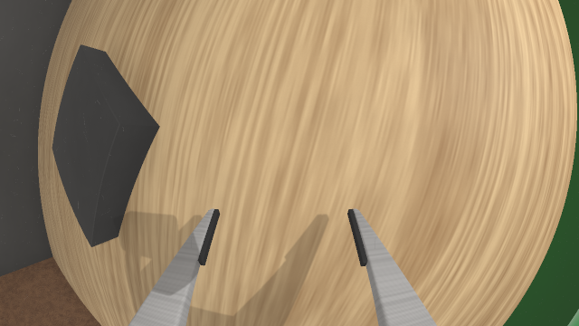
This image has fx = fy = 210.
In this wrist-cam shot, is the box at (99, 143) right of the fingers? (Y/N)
N
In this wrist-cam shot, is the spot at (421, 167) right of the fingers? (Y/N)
Y
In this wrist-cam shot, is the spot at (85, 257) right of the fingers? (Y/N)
N
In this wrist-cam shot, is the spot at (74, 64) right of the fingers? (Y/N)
N
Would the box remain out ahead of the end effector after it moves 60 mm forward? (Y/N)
N
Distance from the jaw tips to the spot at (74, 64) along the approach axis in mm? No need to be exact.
approx. 106 mm
